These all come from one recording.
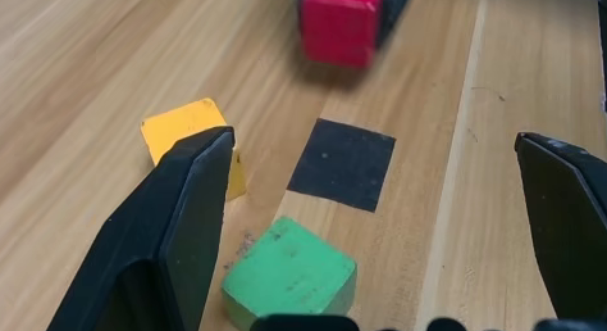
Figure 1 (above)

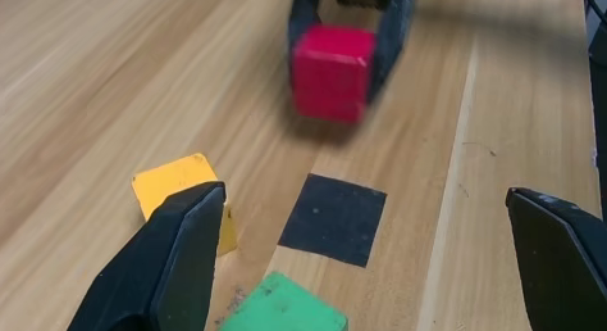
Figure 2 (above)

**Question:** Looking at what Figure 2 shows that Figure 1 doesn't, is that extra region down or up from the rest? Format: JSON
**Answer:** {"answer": "up"}

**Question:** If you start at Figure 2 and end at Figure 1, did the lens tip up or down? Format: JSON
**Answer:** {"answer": "down"}

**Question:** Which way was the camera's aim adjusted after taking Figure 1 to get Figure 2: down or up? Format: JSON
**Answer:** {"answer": "up"}

